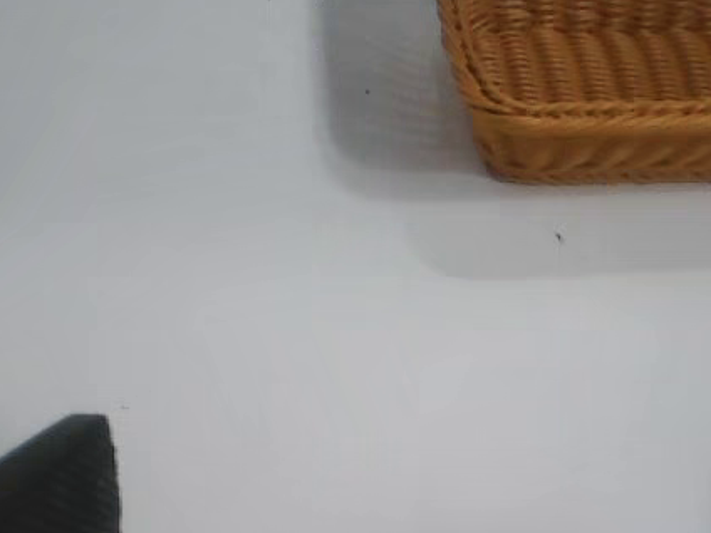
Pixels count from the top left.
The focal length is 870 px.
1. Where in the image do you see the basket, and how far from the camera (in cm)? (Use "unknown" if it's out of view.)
(688, 136), 37.7 centimetres
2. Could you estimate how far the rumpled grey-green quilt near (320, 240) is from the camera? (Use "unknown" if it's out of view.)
unknown
